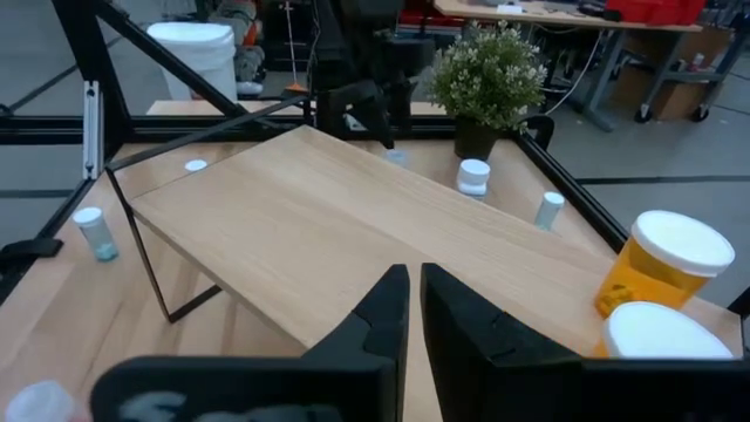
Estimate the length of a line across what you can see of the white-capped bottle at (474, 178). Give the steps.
Physical span ≈ 3.8 cm
Edge pixels: (457, 176), (486, 181)
Apparent span = √((486 - 457)² + (181 - 176)²) = 29 px
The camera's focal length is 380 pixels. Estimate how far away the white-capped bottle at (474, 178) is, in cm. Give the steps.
Depth = focal length × physical span / apparent span = 380 × 3.8 / 29 = 49.8 cm
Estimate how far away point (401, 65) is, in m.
0.48
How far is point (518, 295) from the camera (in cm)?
24.7
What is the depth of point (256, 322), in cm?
38.5
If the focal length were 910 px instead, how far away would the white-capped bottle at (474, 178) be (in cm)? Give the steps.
Depth = focal length × physical span / apparent span = 910 × 3.8 / 29 = 119.2 cm
